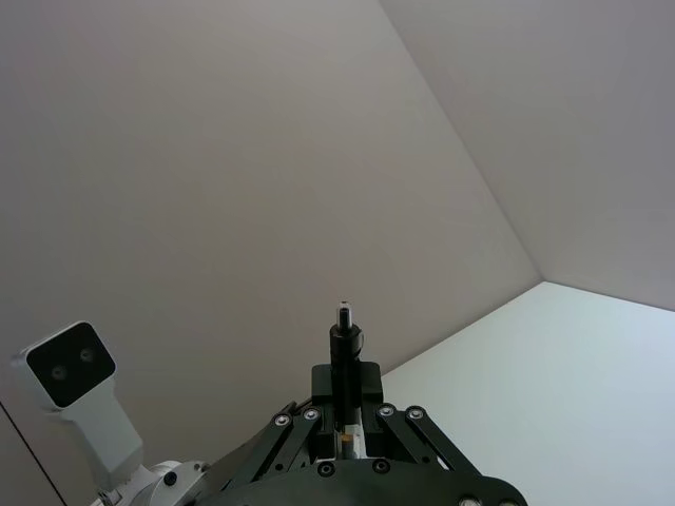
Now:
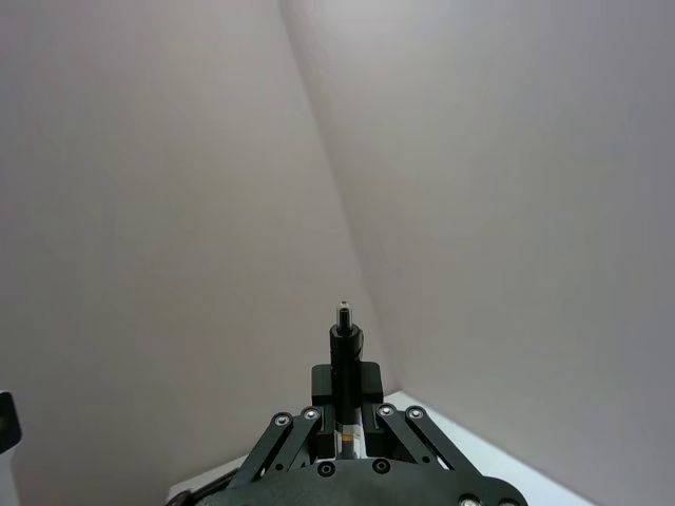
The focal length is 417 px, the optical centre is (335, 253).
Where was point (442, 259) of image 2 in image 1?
[569, 83]
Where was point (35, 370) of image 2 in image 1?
[171, 322]
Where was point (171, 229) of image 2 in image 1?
[251, 160]
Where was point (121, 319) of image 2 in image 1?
[230, 261]
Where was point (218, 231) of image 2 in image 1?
[298, 149]
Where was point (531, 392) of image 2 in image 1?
out of view
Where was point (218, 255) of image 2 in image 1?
[305, 175]
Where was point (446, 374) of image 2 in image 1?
[603, 239]
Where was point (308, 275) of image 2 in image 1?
[407, 172]
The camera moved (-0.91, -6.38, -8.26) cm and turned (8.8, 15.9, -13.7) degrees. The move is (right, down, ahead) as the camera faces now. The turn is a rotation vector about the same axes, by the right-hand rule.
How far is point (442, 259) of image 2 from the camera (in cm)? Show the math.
Same point in image 1: (569, 83)
Lens distortion: small
Corrected for the turn = (569, 83) rotated by (-8.8, -15.9, 13.7) degrees = (450, 206)
Shift in y = 206 − 259 = -53 px
Pixels from centre = 206 − 253 = -47 px
Depth = (focal length × move down − pixels from centre × move ahead) ÷ shift = (417 × (-6.38) − (-47) × (-8.26)) ÷ (-53) = (-2660.46 − 388.22) ÷ (-53) = -3048.68 ÷ (-53) = 57.5 cm
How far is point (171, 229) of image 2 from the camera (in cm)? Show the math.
Same point in image 1: (251, 160)
Lens distortion: small
Corrected for the turn = (251, 160) rotated by (-8.8, -15.9, 13.7) degrees = (145, 187)
Shift in y = 187 − 229 = -42 px
Pixels from centre = 187 − 253 = -66 px
Depth = (focal length × move down − pixels from centre × move ahead) ÷ shift = (417 × (-6.38) − (-66) × (-8.26)) ÷ (-42) = (-2660.46 − 545.16) ÷ (-42) = -3205.62 ÷ (-42) = 76.3 cm
